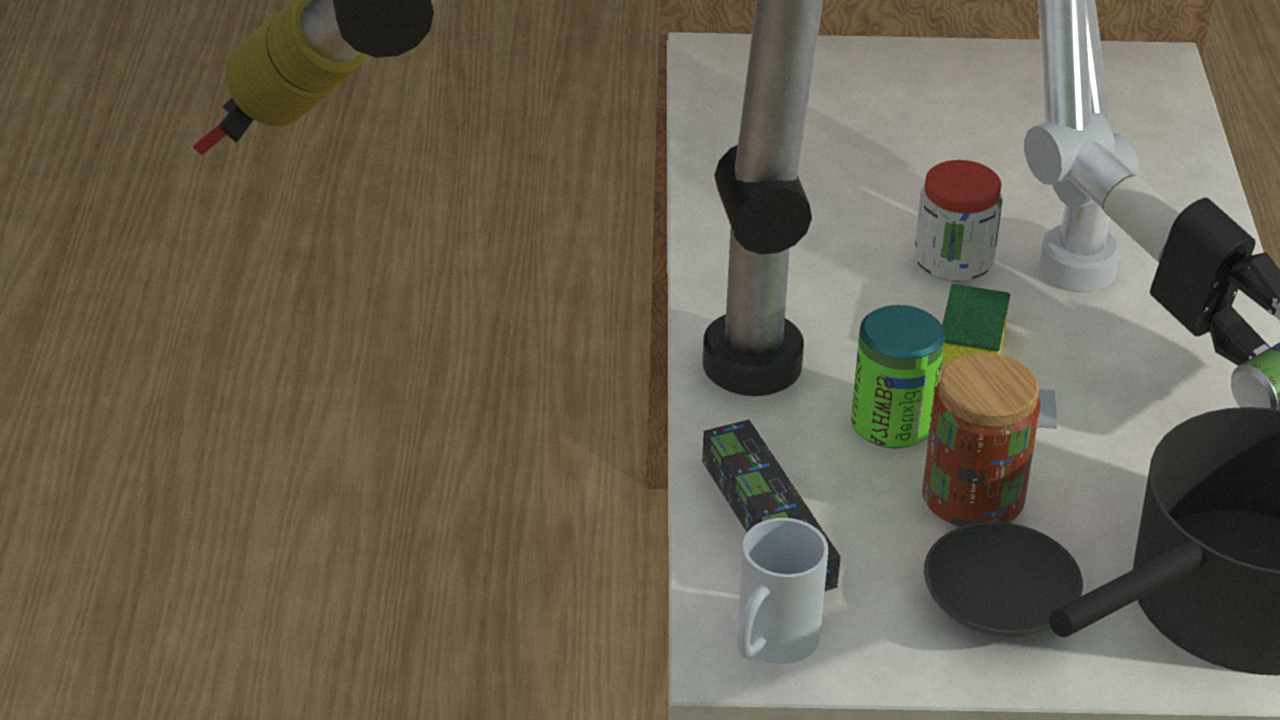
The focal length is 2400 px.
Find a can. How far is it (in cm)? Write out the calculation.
Pixel: (896, 375)
Opposite edges: (890, 447), (904, 305)
Span in pixels = √((904 − 890)² + (447 − 305)²) = 143 px
Actual span ≈ 12.7 cm
Depth = focal length × actual span ÷ span in pixels = 2400 × 12.7 ÷ 143 = 213.1 cm
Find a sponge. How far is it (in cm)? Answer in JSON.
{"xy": [974, 321], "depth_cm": 220.6}
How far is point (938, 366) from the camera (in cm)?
208.3
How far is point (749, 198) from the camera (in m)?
2.038
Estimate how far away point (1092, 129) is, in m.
2.203
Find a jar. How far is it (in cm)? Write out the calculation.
Pixel: (958, 220)
Opposite edges: (952, 280), (965, 160)
Span in pixels = √((965 − 952)² + (280 − 160)²) = 121 px
Actual span ≈ 11.5 cm
Depth = focal length × actual span ÷ span in pixels = 2400 × 11.5 ÷ 121 = 228.1 cm
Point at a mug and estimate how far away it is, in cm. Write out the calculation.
Pixel: (781, 591)
Opposite edges: (778, 663), (787, 518)
Span in pixels = √((787 − 778)² + (663 − 518)²) = 145 px
Actual span ≈ 11.7 cm
Depth = focal length × actual span ÷ span in pixels = 2400 × 11.7 ÷ 145 = 193.7 cm
